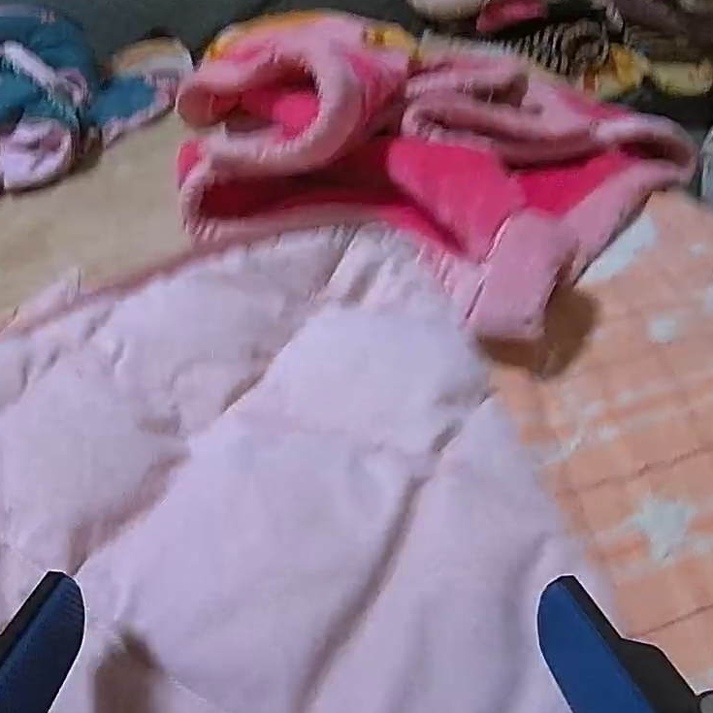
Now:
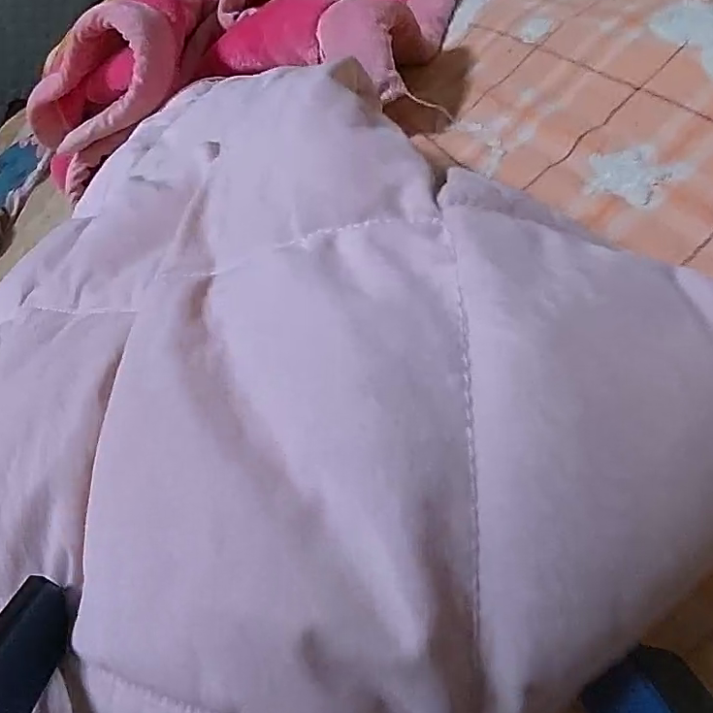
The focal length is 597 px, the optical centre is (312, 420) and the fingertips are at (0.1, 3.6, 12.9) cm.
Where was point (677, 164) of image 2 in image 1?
[702, 537]
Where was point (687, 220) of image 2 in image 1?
[682, 591]
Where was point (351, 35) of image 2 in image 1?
[528, 263]
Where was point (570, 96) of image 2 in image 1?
[658, 419]
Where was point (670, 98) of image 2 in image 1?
out of view
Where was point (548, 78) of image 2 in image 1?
[650, 387]
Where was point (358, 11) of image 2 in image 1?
[542, 243]
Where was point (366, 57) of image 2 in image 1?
[527, 288]
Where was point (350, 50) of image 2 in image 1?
[516, 273]
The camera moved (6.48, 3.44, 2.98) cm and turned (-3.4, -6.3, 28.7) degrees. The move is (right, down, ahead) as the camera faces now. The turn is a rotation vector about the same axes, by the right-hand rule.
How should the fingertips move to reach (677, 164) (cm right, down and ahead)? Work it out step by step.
Match in image 1: (702, 537)
Lens distortion: too large to triangulate
Depth ≈ 16.1 cm
Right of the camera ≈ 12.4 cm
Down from the camera ≈ -8.7 cm
Offset = (right, down, depth) - fingertips = (12.4, -8.7, 16.1) - (0.1, 3.6, 12.9) = (12.3, -12.3, 3.2) cm
Is that point where the fingertips would close? no
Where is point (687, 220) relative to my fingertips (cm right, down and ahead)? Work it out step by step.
Match in image 1: (682, 591)
Lens distortion: too large to triangulate
Depth ≈ 15.0 cm
Right of the camera ≈ 11.6 cm
Down from the camera ≈ -6.2 cm
Offset = (right, down, depth) - fingertips = (11.6, -6.2, 15.0) - (0.1, 3.6, 12.9) = (11.5, -9.8, 2.1) cm
Is that point where the fingertips would close? no
